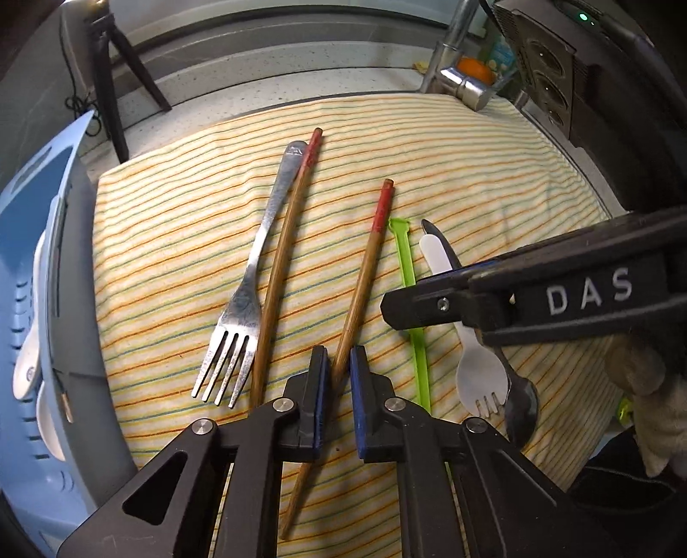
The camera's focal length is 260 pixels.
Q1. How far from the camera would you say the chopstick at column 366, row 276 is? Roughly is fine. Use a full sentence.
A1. The chopstick at column 366, row 276 sits 0.14 metres from the camera.

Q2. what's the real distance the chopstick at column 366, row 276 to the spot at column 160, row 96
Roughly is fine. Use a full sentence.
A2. The distance separating the chopstick at column 366, row 276 and the spot at column 160, row 96 is roughly 0.35 metres.

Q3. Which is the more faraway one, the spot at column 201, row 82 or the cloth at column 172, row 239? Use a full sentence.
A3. Between the spot at column 201, row 82 and the cloth at column 172, row 239, the more distant from the lens is the spot at column 201, row 82.

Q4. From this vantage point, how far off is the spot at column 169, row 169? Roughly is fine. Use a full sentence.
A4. From the lens, the spot at column 169, row 169 is about 0.16 metres away.

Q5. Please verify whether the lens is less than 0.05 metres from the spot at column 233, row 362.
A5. no

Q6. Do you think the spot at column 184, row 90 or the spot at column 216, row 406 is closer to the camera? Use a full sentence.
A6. Between the spot at column 184, row 90 and the spot at column 216, row 406, the one more in the foreground is the spot at column 216, row 406.

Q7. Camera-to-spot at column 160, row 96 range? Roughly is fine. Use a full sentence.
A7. The z-distance from the camera to the spot at column 160, row 96 is 0.21 metres.

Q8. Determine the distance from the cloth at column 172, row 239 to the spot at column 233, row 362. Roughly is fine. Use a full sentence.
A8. In the real scene, the cloth at column 172, row 239 and the spot at column 233, row 362 are separated by 0.08 metres, point to point.

